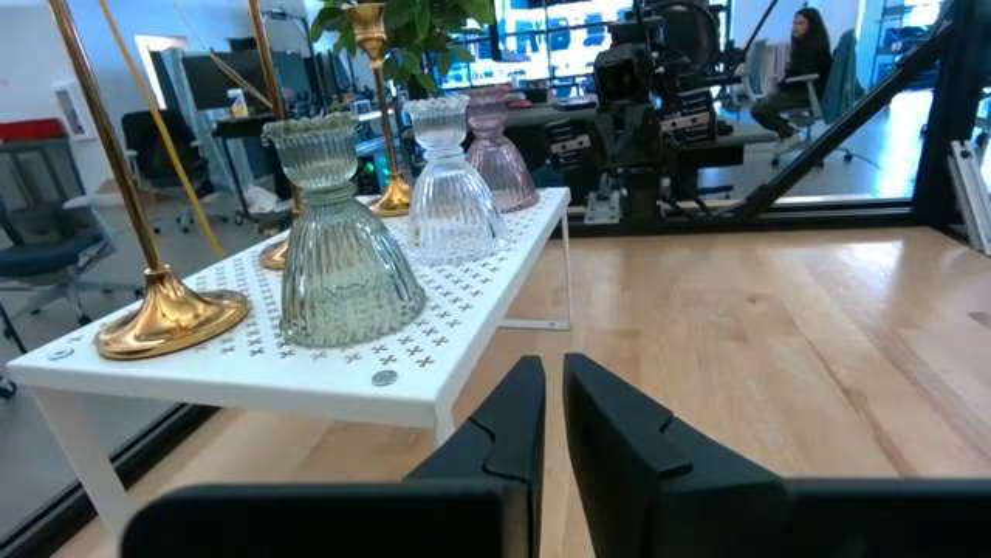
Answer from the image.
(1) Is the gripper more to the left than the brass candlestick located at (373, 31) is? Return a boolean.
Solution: False
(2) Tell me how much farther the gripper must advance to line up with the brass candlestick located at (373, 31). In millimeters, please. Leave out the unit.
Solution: 321
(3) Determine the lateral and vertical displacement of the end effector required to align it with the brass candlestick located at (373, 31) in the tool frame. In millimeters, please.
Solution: left: 106; up: 106
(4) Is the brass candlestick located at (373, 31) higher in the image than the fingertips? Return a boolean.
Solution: True
